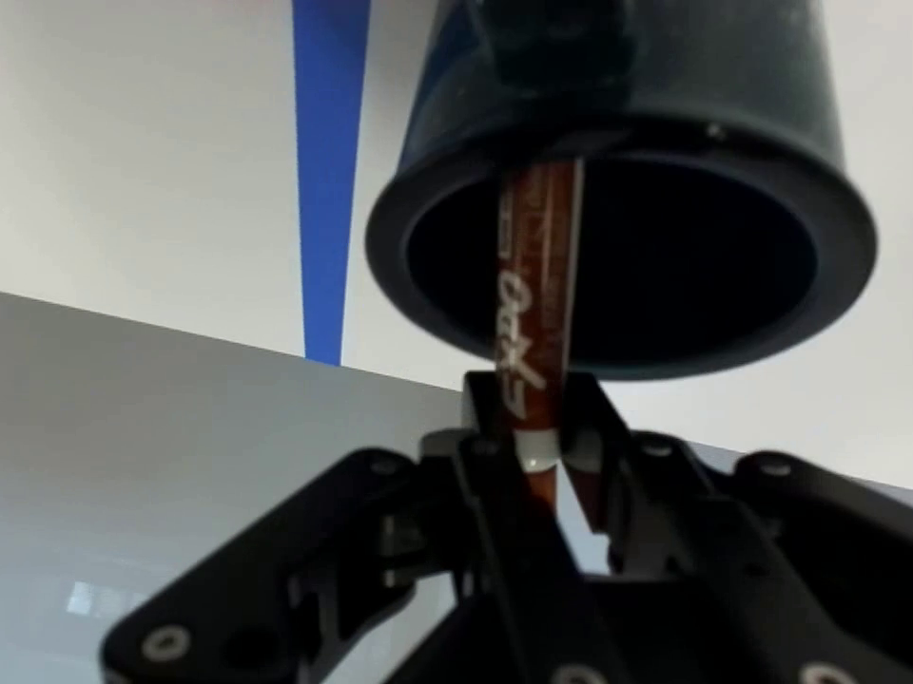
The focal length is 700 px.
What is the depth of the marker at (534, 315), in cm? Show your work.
Physical size ≈ 1.6 cm
Endpoints: (496, 314), (570, 317)
Size in pixels = √((570 − 496)² + (317 − 314)²) = 74 px
Depth = focal length × physical size ÷ size in pixels = 700 × 1.6 ÷ 74 = 15.1 cm
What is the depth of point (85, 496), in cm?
97.9
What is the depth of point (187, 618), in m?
0.09
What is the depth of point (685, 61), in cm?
12.4
